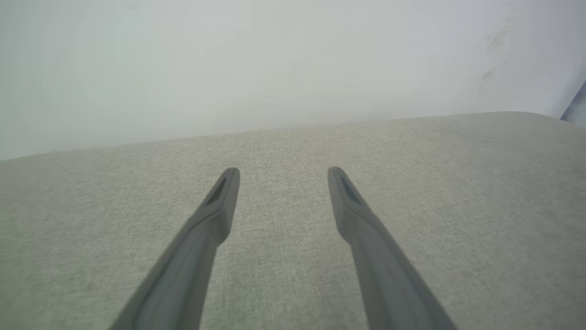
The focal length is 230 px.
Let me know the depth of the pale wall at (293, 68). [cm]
48.1 cm
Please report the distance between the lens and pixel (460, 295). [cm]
13.2 cm
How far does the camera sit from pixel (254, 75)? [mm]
469 mm
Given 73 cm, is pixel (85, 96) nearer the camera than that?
yes
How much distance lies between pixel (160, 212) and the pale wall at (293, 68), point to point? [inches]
15.6 in
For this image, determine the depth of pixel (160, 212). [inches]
7.3 in
